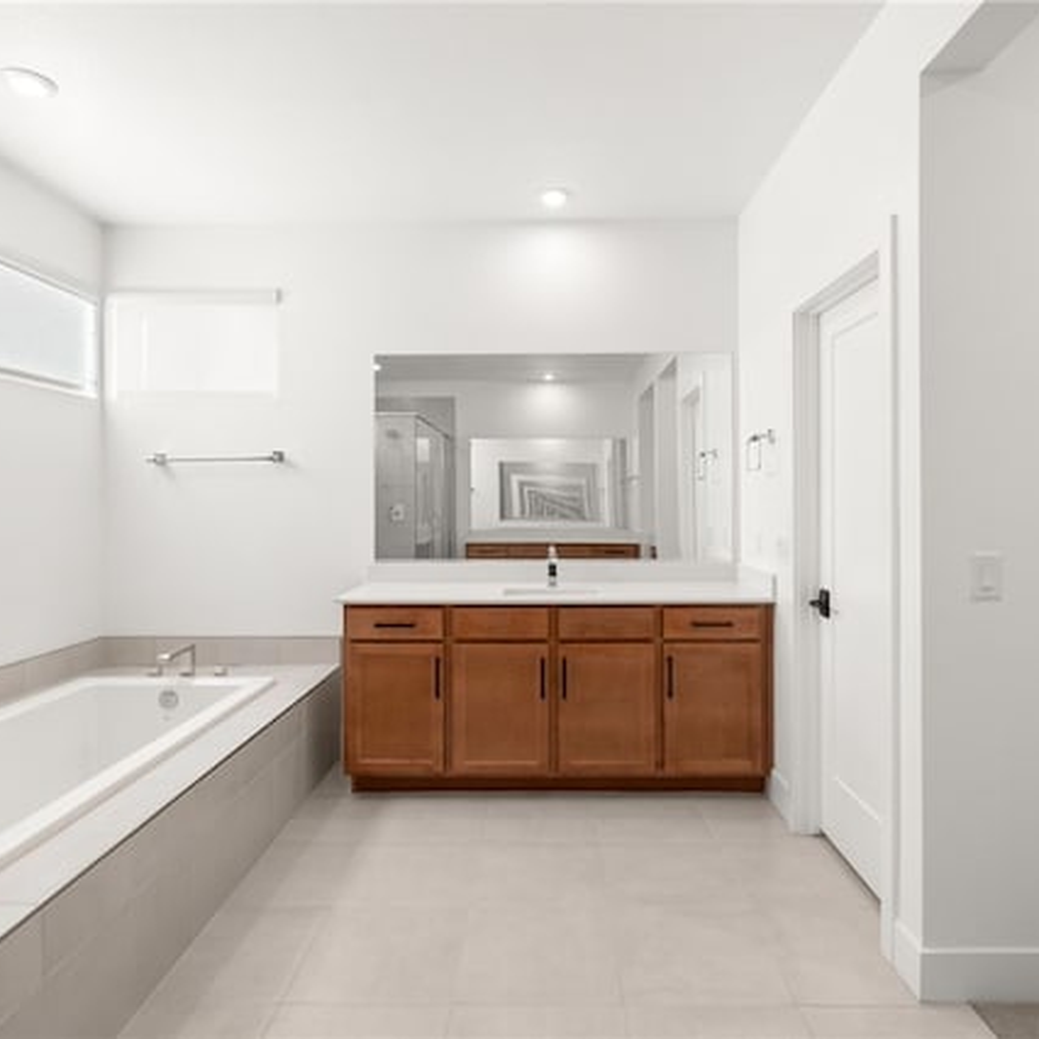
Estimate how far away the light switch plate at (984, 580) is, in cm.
206.6
